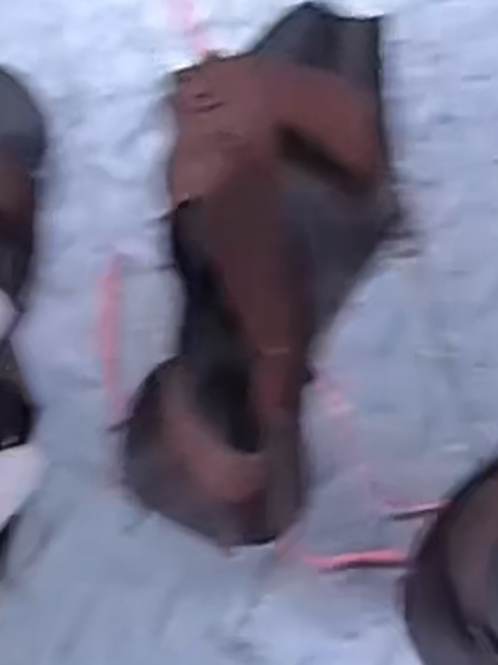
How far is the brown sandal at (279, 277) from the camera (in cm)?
47.9
